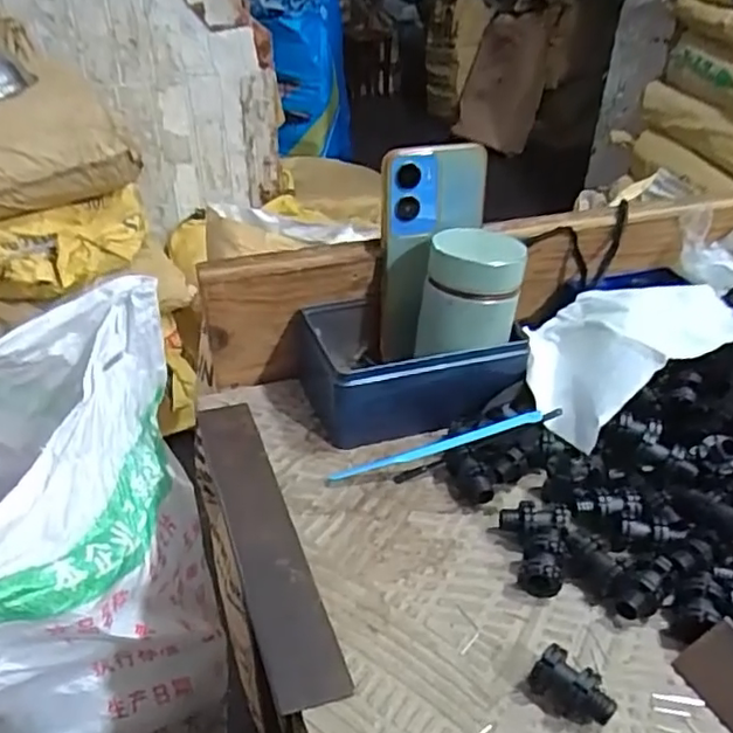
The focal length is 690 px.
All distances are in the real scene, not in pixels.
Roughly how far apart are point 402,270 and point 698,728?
334 millimetres

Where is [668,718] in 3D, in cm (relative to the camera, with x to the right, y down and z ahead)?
(14.2, 16.6, 31.3)

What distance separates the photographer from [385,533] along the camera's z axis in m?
0.405

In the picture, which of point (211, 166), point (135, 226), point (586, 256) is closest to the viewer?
point (586, 256)

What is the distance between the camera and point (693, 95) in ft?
7.459

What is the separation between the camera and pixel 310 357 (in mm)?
530

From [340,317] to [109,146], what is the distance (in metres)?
1.195

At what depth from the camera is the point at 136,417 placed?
527mm

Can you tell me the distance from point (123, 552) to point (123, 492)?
5.1cm

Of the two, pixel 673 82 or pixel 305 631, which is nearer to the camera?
pixel 305 631

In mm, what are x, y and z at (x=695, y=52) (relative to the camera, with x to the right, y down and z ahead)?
(997, -948, 2172)

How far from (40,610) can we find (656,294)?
1.535 feet

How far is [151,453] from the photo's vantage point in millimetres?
543

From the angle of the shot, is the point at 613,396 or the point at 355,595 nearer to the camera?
the point at 355,595

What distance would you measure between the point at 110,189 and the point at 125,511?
1243 millimetres

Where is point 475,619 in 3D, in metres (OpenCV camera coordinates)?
(0.057, 0.134, 0.355)

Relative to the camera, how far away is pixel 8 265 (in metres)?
1.390

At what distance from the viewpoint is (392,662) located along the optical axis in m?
0.332

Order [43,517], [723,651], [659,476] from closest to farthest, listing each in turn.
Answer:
[723,651] → [659,476] → [43,517]

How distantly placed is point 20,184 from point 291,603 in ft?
4.321

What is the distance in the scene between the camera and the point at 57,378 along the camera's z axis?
1.879 feet

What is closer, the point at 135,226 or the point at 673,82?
the point at 135,226

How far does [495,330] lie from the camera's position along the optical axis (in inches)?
18.55
